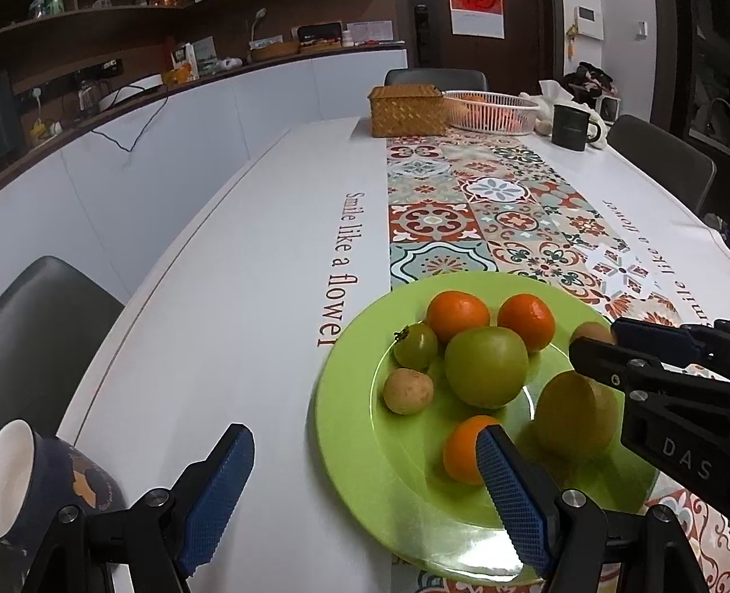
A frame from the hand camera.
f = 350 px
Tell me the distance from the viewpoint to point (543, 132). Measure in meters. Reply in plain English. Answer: The depth of point (543, 132) is 0.694 meters.
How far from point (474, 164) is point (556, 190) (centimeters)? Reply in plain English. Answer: The distance of point (556, 190) from point (474, 164) is about 14.4 centimeters.
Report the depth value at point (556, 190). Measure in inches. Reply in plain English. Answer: From where the picture was taken, point (556, 190) is about 17.1 inches away.
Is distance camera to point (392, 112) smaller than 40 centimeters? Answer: No
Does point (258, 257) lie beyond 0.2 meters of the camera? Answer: Yes
